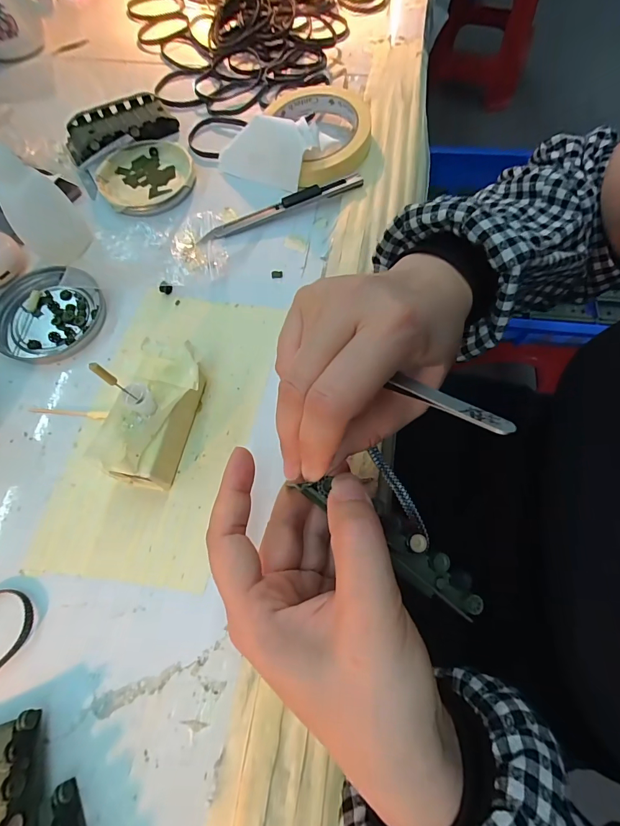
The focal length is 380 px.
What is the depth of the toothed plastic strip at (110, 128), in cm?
35.1
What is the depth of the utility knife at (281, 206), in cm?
30.9
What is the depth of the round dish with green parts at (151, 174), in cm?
33.0
